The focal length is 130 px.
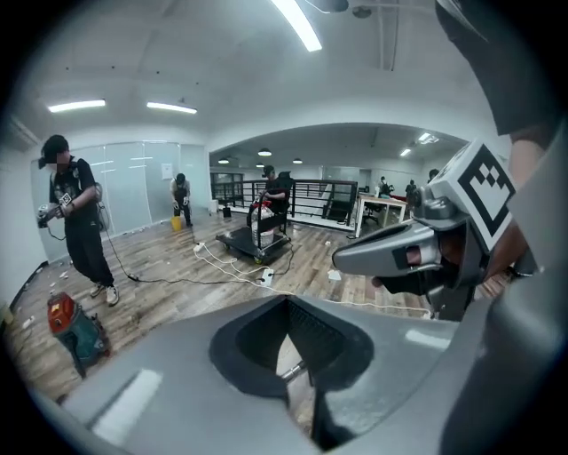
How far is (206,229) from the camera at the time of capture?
8.339ft

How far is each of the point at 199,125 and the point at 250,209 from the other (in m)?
3.972

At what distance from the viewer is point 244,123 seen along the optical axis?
3.041 metres

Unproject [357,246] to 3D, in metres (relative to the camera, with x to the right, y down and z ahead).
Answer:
(0.079, 0.020, 0.139)

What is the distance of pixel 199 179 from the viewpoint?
3.947 m

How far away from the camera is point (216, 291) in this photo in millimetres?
1034

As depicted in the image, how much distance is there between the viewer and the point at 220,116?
3382 mm

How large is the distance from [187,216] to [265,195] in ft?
6.756

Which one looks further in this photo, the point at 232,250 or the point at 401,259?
the point at 232,250

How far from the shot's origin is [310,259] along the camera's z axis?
1.574m

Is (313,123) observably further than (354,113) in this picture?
Yes

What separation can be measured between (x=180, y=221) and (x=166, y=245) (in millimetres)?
940

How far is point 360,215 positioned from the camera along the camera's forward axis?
83.59 inches

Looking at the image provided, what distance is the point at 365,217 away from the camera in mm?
3287

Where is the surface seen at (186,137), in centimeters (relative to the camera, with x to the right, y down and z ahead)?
(-311.1, -287.3, 317.6)

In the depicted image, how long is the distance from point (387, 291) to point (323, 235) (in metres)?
1.466

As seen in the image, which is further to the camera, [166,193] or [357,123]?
[166,193]

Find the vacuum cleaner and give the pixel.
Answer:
(71, 324)
